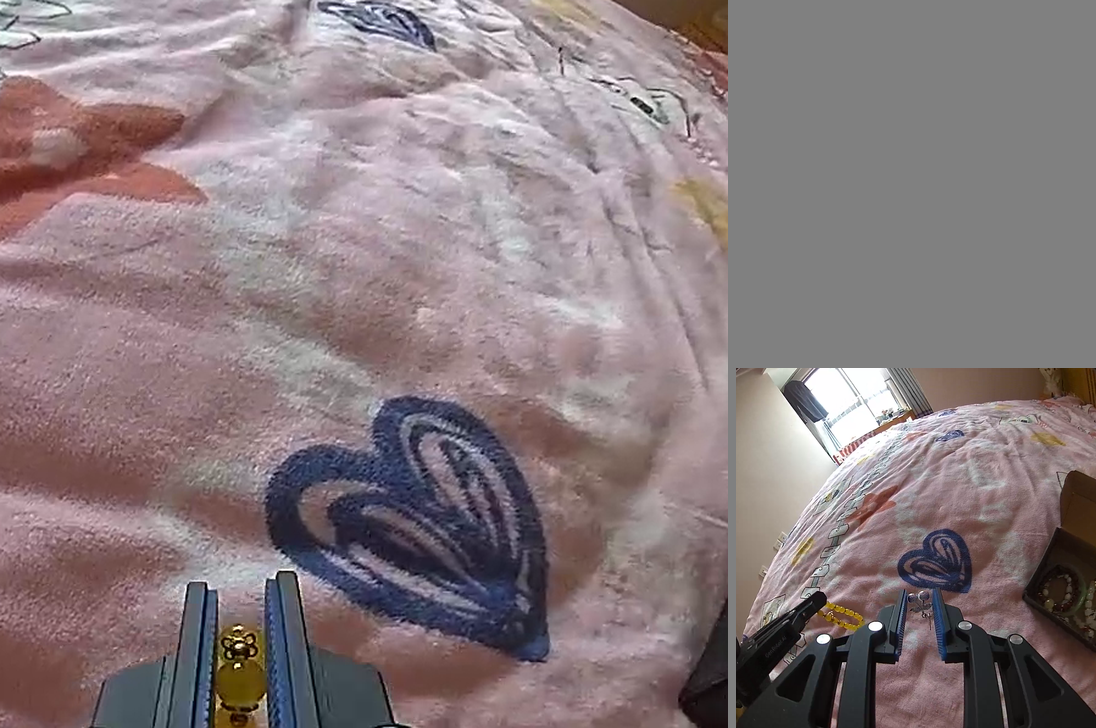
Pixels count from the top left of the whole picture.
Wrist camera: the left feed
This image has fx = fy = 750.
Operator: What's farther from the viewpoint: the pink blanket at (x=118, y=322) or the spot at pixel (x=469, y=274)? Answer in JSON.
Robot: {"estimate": "spot at pixel (x=469, y=274)"}
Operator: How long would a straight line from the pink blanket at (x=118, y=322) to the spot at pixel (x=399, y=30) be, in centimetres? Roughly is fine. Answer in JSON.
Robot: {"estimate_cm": 52}
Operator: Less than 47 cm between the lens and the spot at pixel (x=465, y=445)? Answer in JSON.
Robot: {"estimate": true}
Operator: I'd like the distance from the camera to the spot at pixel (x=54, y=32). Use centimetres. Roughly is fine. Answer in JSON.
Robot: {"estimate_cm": 44}
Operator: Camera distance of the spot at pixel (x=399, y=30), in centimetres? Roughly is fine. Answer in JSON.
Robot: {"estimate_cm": 69}
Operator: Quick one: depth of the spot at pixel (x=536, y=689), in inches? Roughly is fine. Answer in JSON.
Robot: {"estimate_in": 10}
